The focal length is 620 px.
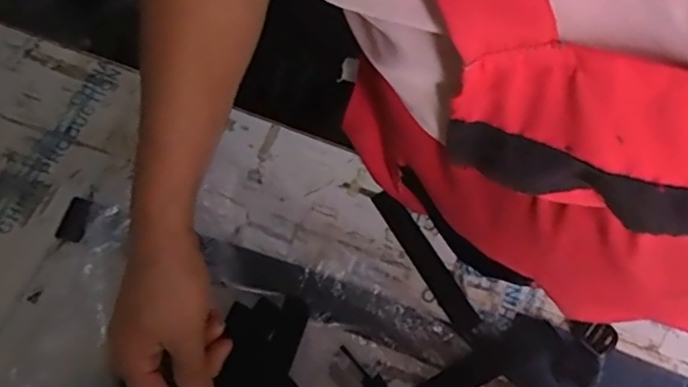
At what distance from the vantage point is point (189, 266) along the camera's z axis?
43.0 centimetres

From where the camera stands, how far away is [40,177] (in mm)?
599

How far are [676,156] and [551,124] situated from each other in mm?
44

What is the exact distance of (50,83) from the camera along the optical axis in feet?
2.057

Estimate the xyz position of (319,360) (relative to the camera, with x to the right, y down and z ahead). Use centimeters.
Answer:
(-1.7, 13.2, 51.3)

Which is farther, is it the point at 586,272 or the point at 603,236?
the point at 586,272

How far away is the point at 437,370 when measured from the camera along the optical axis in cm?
51.4

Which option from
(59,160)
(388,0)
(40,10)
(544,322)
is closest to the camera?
(388,0)

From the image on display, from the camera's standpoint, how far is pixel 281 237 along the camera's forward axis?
56.9cm

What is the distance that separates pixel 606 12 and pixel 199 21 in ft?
0.973

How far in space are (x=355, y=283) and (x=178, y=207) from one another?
18.7 cm

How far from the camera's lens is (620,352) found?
1.707 feet

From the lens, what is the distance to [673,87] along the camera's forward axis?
0.197 m

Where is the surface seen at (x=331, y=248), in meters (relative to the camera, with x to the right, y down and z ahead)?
(-0.009, 0.047, 0.560)

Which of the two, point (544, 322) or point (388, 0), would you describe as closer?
point (388, 0)

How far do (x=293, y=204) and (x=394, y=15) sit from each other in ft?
1.222

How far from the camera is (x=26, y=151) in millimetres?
607

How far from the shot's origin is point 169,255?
419 mm

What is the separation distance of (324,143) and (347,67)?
4.86 inches

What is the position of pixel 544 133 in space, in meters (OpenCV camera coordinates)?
(0.077, -0.023, 0.228)

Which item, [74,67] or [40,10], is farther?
[40,10]

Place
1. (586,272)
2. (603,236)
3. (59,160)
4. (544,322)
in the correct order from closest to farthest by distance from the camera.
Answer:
(603,236), (586,272), (544,322), (59,160)

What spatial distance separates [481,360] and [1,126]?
1.607ft
